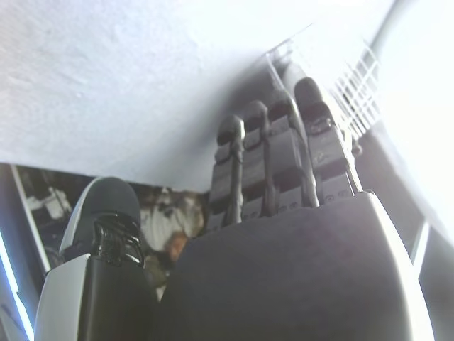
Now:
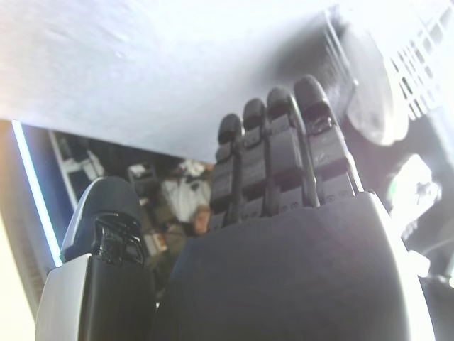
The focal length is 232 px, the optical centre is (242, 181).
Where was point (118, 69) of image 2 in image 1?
[78, 107]
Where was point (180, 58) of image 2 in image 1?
[138, 95]
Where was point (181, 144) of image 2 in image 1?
[148, 172]
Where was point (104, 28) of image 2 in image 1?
[64, 73]
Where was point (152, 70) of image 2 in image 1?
[112, 107]
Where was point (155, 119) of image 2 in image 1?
[119, 150]
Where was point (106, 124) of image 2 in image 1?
[69, 157]
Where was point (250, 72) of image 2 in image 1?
[208, 105]
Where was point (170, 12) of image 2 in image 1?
[125, 58]
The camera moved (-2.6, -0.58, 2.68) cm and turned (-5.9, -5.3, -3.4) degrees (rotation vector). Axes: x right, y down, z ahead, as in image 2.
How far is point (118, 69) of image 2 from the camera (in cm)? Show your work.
Same point in image 1: (78, 107)
Lens distortion: small
Corrected for the turn = (78, 107) rotated by (5.9, 5.3, 3.4) degrees = (108, 76)
Disparity in x = 108 - 118 = -10 px
Pixels from centre = 108 - 242 = -134 px
Depth = (focal length · move right - pixels from centre · move ahead) / disparity = (232 · (-2.6) - (-134) · 2.68) / (-10) = (-603.2 - (-359.12)) / (-10) = -244.08 / (-10) = 24.4 cm
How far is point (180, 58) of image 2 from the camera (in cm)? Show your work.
Same point in image 1: (138, 95)
Lens distortion: small
Corrected for the turn = (138, 95) rotated by (5.9, 5.3, 3.4) degrees = (165, 65)
Disparity in x = 165 - 180 = -15 px
Pixels from centre = 165 - 242 = -77 px
Depth = (focal length · move right - pixels from centre · move ahead) / disparity = (232 · (-2.6) - (-77) · 2.68) / (-15) = (-603.2 - (-206.36)) / (-15) = -396.84 / (-15) = 26.5 cm
